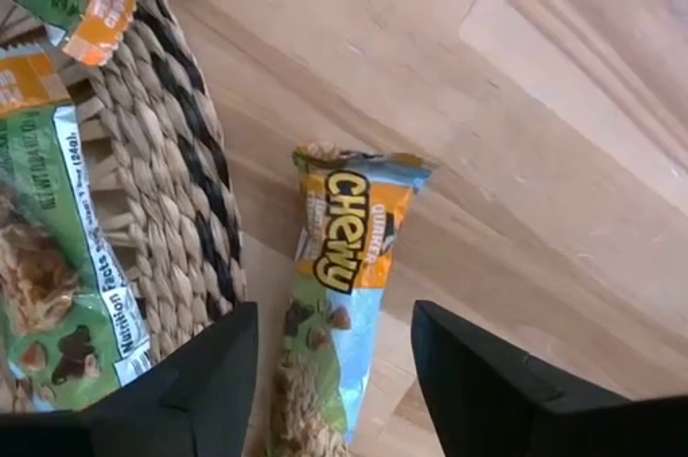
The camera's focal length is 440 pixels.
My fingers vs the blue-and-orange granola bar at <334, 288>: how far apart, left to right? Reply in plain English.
Roughly 0.003m to the right for the blue-and-orange granola bar at <334, 288>.
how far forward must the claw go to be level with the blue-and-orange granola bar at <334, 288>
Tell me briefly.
0.025m or so.
